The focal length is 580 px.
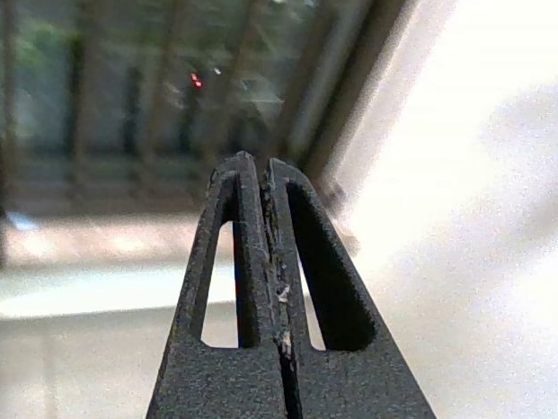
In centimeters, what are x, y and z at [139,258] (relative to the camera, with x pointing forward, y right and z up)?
(115.3, -28.0, -9.8)

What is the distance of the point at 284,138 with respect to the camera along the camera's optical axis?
1209 mm

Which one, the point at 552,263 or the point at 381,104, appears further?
the point at 381,104

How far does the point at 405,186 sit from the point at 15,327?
2.830 feet

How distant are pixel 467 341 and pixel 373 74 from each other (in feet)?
1.745

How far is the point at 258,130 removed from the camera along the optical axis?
1.165 metres

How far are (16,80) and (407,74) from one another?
70.1 centimetres

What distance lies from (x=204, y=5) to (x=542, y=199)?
23.73 inches

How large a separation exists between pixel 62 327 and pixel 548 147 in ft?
3.254

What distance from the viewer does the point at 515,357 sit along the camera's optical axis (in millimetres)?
1040

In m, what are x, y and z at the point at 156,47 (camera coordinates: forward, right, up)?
(0.935, -0.201, 0.267)

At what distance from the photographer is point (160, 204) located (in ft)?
3.894

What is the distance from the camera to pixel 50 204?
110.3 cm

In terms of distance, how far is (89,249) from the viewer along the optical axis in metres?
1.129

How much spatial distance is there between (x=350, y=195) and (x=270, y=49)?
0.450 metres

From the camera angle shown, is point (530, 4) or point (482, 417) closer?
point (530, 4)

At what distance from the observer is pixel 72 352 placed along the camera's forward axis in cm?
125.4

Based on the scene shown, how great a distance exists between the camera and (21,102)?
924 mm

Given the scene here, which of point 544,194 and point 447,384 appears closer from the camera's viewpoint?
point 544,194

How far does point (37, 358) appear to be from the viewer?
1218 millimetres

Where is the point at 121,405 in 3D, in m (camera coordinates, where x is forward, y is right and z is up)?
(1.210, -0.331, -0.412)
